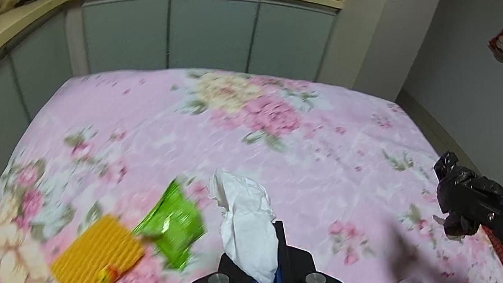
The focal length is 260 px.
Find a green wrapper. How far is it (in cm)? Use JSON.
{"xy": [175, 224], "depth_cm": 19.2}
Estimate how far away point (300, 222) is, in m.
0.25
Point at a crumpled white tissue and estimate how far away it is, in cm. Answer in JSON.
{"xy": [247, 224], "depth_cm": 9.9}
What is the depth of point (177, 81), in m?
0.35
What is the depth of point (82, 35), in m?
0.75
